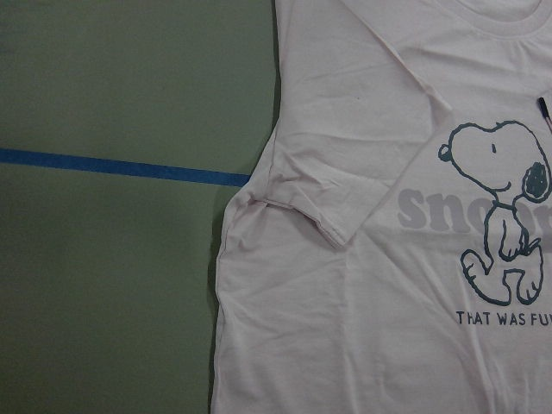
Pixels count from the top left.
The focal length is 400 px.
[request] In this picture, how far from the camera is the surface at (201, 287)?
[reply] 29.0 centimeters.
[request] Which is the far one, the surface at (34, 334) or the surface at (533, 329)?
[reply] The surface at (533, 329).
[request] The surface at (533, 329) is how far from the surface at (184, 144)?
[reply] 33.4 centimeters.
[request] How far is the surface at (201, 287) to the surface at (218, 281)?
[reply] 1.3 centimeters.
